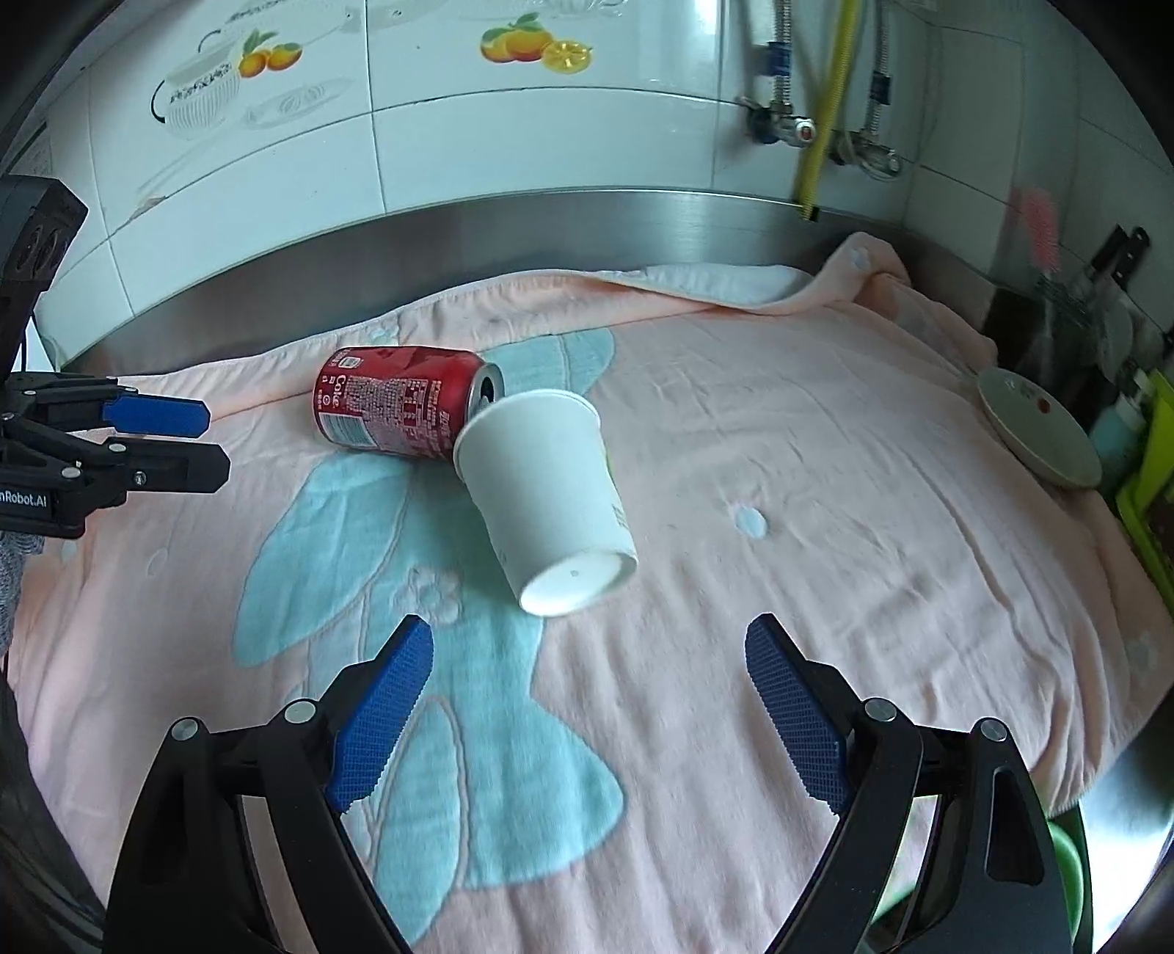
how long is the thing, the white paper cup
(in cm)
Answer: Around 9.9 cm.
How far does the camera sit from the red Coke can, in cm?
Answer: Around 22.1 cm.
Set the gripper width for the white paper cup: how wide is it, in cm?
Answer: Around 5.6 cm.
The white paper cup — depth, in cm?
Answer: Around 18.5 cm.
